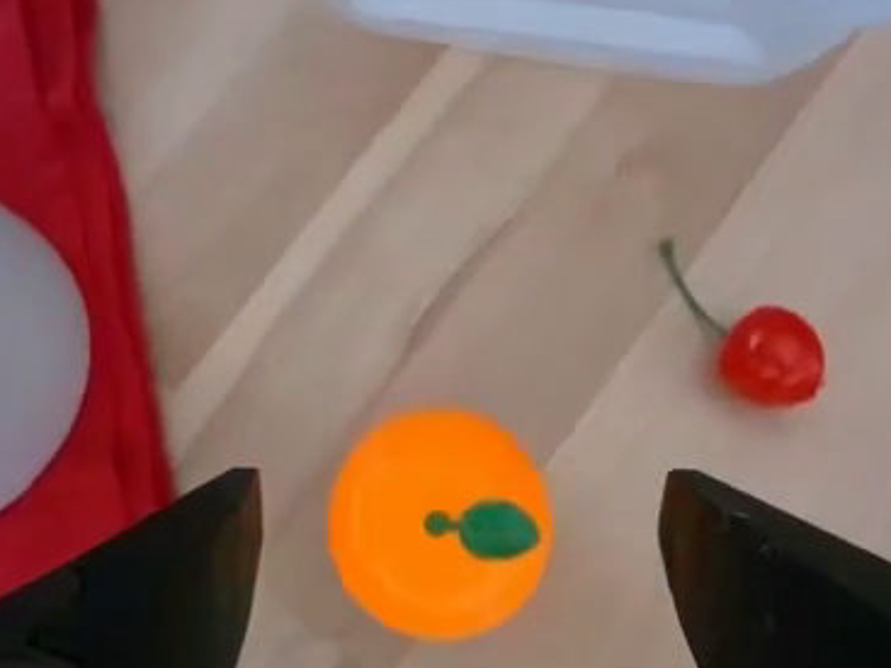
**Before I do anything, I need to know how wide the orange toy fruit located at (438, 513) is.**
Close to 4.8 centimeters.

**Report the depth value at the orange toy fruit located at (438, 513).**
Somewhere near 16.5 centimeters.

